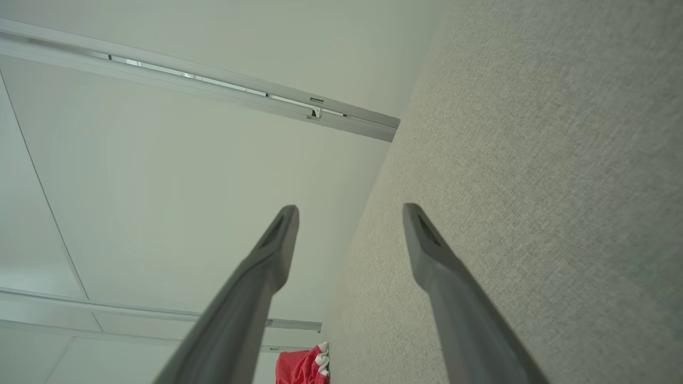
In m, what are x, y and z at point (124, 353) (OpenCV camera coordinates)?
(-1.050, 0.781, 1.215)

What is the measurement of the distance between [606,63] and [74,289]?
5.415 ft

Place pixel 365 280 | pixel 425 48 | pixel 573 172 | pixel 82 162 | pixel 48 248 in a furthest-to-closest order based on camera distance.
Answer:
pixel 48 248, pixel 82 162, pixel 425 48, pixel 365 280, pixel 573 172

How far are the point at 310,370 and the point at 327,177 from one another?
500 mm

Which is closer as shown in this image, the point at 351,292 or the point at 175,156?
the point at 351,292

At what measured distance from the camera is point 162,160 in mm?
758

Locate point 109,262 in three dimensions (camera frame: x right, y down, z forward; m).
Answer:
(-0.886, 0.270, 0.970)

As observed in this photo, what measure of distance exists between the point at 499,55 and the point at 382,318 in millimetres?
312

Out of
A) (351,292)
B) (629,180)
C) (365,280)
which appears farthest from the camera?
(351,292)

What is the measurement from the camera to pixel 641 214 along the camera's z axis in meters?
0.115

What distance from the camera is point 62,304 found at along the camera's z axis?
1.096 metres

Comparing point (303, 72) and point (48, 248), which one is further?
point (48, 248)

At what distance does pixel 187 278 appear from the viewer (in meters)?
1.037

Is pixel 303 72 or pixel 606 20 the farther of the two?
pixel 303 72

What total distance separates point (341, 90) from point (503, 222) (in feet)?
1.942

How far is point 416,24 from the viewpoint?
2.004 feet

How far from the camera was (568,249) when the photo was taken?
14.3 centimetres

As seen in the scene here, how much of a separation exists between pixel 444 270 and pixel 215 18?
2.371ft

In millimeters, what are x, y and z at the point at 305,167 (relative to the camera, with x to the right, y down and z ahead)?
(-111, -71, 797)

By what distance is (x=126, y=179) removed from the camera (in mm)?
784

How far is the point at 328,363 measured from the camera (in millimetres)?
546

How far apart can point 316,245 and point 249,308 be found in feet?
3.048

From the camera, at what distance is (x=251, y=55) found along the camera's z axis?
2.064ft
